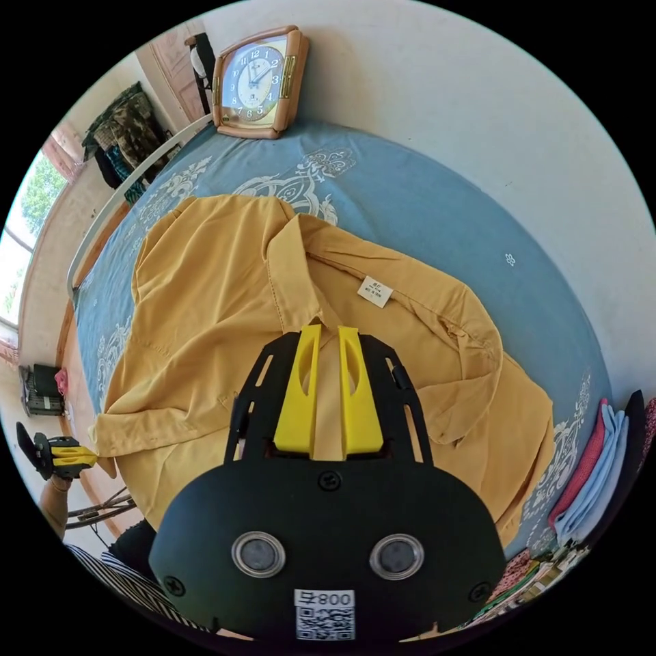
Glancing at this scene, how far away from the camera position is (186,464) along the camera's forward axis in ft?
0.677

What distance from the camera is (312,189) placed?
0.298 m

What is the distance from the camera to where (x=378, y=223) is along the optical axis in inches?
10.57

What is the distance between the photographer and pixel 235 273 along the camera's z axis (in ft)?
0.830

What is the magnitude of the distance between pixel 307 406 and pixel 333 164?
44.6 centimetres

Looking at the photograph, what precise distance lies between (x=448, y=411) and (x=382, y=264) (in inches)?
7.96

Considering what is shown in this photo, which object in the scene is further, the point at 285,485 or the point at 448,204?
the point at 448,204

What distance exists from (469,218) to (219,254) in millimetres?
435

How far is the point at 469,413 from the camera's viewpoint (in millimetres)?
172

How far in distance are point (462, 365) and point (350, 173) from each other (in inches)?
15.28

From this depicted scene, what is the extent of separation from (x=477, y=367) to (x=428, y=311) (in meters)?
0.103

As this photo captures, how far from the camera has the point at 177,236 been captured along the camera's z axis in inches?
10.73

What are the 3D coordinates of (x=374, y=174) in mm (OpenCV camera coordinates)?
(85, -309, 289)

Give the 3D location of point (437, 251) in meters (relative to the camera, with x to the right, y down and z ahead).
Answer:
(0.164, -0.127, 0.250)

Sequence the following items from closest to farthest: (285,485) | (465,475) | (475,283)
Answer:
(285,485), (465,475), (475,283)

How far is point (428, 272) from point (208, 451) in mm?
376

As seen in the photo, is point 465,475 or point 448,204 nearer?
point 465,475

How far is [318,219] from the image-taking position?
0.239 metres

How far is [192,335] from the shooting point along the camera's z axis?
0.241 meters

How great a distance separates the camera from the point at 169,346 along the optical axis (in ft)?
0.808

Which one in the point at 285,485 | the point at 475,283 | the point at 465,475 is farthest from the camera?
the point at 475,283

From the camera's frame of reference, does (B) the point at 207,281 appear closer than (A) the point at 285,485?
No

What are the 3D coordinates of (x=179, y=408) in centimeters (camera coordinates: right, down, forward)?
(-22.5, 10.9, 22.3)
